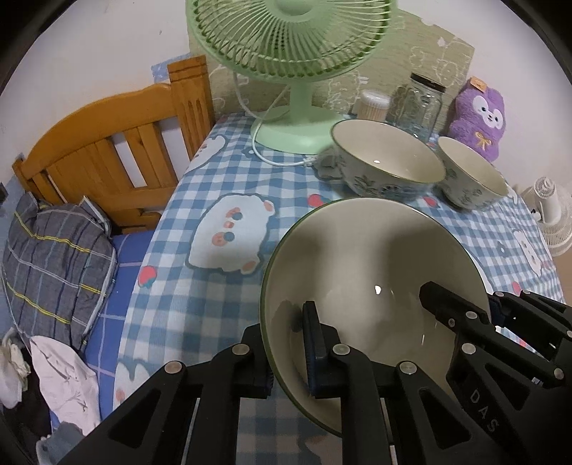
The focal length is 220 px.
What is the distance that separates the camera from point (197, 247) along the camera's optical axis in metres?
0.193

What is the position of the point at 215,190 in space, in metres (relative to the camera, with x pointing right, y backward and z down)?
(-0.085, -0.238, -0.069)

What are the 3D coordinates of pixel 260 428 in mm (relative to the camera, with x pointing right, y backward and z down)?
(-19, -113, 122)

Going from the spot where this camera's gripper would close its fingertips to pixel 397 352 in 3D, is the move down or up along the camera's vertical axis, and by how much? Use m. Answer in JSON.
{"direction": "down", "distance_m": 0.035}

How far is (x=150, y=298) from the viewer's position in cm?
16.1

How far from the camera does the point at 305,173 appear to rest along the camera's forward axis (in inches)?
10.25

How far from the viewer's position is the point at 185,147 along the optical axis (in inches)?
17.00

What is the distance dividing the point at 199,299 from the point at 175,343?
0.138 feet

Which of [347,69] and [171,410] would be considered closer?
[171,410]

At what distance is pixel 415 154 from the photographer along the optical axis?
21.4 centimetres

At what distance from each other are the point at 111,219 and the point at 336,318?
823 mm

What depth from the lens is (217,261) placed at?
0.609ft

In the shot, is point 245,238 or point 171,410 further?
point 245,238

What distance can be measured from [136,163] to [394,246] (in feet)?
1.974

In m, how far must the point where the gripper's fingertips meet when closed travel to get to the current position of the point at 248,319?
0.045

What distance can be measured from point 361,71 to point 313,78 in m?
0.221

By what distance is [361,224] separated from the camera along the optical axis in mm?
127

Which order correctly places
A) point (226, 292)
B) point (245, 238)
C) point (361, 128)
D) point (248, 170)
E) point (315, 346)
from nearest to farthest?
point (315, 346) → point (226, 292) → point (245, 238) → point (361, 128) → point (248, 170)

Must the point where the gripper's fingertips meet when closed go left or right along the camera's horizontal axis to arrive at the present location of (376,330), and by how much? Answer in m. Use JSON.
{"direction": "right", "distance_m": 0.061}

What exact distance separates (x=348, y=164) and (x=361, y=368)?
16.9cm

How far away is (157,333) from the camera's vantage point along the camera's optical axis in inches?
5.67

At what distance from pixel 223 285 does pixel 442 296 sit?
0.160 m

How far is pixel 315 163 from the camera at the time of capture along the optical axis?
27.3 cm

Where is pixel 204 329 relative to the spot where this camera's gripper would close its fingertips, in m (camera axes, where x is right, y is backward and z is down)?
(-0.064, -0.020, 0.026)

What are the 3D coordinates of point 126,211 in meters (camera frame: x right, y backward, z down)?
(-0.535, -0.575, -0.128)

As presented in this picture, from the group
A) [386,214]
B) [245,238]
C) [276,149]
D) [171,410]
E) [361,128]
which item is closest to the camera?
[171,410]

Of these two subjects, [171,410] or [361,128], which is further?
[361,128]
